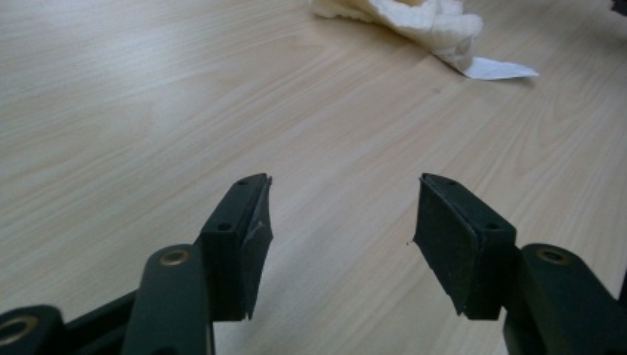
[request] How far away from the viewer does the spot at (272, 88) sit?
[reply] 21.6cm
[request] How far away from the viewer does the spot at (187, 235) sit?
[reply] 15.1cm
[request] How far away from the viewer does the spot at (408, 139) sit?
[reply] 21.0cm
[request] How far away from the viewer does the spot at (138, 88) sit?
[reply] 19.6cm
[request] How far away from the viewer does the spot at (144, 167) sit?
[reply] 16.6cm
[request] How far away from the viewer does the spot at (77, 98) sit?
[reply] 18.4cm
